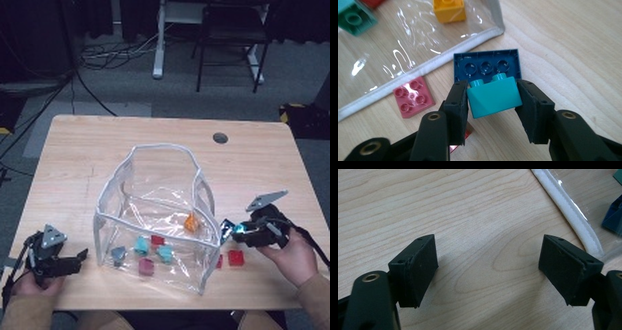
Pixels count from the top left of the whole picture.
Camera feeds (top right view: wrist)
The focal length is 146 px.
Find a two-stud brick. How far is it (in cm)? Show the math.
Pixel: (494, 97)
Opposite edges: (469, 101), (516, 88)
Size in the image = √((516 - 469)² + (101 - 88)²) = 49 px
Real size ≈ 3.1 cm
Depth = focal length · real size / size in the image = 146 · 3.1 / 49 = 9.2 cm
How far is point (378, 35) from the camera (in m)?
0.170
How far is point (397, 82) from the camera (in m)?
0.148
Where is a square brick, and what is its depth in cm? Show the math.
Pixel: (448, 11)
Opposite edges: (434, 11), (465, 11)
Size in the image = 465 - 434 = 31 px
Real size ≈ 3.1 cm
Depth = focal length · real size / size in the image = 146 · 3.1 / 31 = 14.6 cm
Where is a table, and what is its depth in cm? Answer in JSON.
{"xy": [572, 50], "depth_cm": 15.4}
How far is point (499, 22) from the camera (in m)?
0.149
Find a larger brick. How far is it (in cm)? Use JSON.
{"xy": [487, 64], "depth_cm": 14.5}
